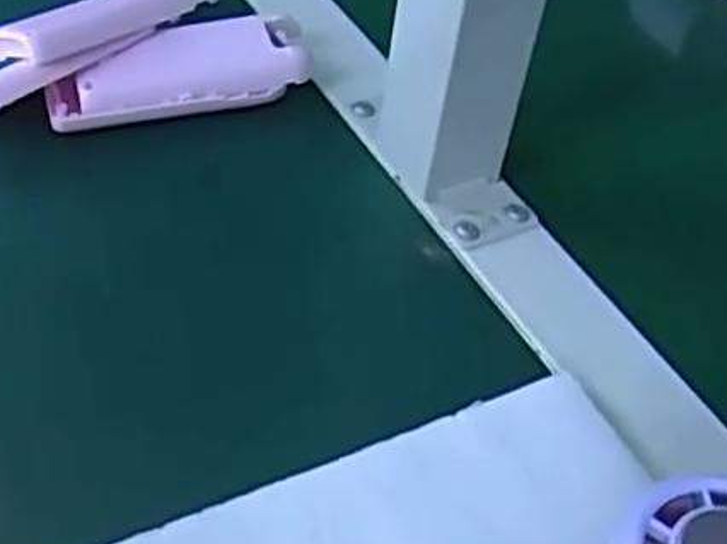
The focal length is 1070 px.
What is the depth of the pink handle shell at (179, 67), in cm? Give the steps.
Opposite edges: (45, 91), (309, 52)
Actual size ≈ 11.8 cm
Size in pixels = √((309 - 45)² + (91 - 52)²) = 267 px
Depth = focal length · actual size / size in pixels = 1070 · 11.8 / 267 = 47.3 cm
